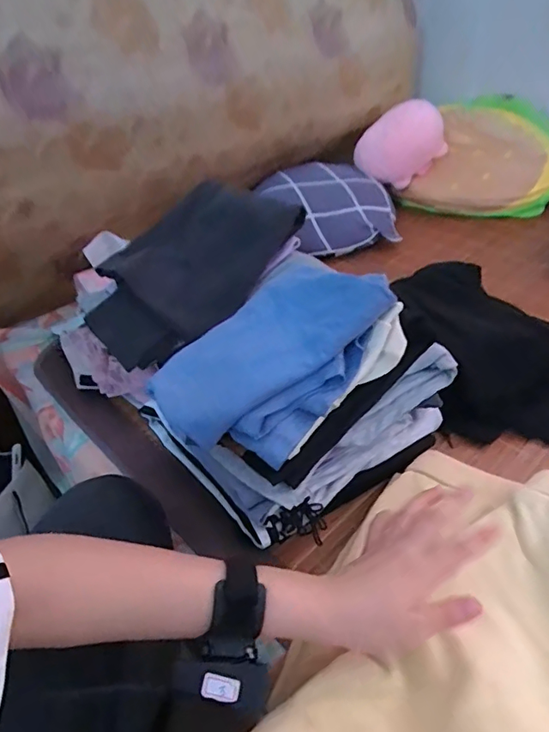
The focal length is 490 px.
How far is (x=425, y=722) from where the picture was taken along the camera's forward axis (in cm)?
34.3

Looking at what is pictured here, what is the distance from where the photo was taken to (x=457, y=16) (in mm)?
1142

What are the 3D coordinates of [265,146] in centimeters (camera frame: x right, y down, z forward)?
(-1.8, -43.9, 98.7)

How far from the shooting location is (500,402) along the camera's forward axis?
592mm

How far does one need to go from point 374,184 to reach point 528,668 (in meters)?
0.93

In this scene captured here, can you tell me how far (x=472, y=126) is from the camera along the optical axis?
3.677 ft

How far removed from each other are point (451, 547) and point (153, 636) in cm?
22.7

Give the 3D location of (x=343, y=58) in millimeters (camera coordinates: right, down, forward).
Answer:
(150, -668, 1073)

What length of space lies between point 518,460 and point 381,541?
0.887 ft

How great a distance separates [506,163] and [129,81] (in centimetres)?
78.7

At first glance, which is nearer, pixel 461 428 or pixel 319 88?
pixel 461 428

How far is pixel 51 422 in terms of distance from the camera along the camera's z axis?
2.184 feet

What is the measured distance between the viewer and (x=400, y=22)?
112.8 centimetres

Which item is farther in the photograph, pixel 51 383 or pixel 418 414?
pixel 51 383

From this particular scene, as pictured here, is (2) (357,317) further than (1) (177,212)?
No

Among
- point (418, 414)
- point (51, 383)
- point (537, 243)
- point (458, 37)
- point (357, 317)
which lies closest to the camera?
point (357, 317)

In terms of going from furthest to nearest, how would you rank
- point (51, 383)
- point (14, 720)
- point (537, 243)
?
point (537, 243) > point (51, 383) > point (14, 720)

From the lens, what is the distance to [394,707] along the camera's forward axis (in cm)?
35.4

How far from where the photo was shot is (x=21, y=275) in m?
0.80

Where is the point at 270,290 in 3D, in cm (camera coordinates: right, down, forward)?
(-0.4, -7.9, 51.6)

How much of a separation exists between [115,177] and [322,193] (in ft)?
1.37

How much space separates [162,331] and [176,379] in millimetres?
153

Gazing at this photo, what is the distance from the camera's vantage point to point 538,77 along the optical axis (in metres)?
1.14
